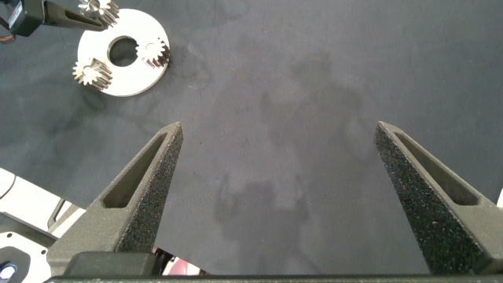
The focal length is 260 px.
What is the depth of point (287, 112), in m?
0.38
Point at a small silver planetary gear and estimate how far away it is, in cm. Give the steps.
Position in the image: (93, 74)
Endpoints: (88, 85), (96, 60)
Apparent size = √((96 − 88)² + (85 − 60)²) = 26 px
Physical size ≈ 3.8 cm
Distance = focal length × physical size / apparent size = 260 × 3.8 / 26 = 38.0 cm
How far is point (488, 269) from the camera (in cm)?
6.5
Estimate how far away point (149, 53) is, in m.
0.38
